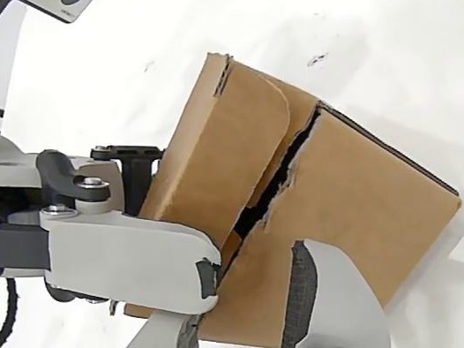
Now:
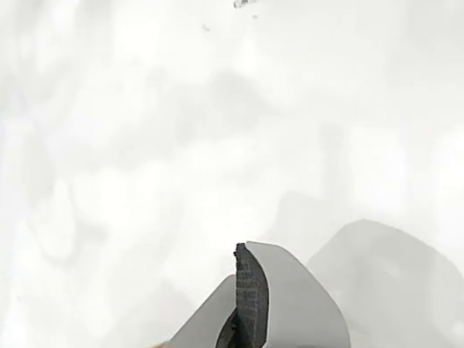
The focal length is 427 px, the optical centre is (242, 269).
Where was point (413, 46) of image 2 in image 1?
[422, 59]
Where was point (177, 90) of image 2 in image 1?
hidden
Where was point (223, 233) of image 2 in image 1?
hidden
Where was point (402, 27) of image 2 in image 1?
[415, 51]
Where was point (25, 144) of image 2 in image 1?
hidden
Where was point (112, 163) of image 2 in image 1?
hidden
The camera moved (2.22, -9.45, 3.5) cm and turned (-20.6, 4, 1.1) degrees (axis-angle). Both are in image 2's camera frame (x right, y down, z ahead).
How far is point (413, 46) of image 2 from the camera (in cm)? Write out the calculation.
In image 1: (422, 59)
Lens distortion: too large to triangulate
Depth: about 10.5 cm
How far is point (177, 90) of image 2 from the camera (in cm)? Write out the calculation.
In image 1: hidden, so can't triangulate
Depth: about 16.4 cm
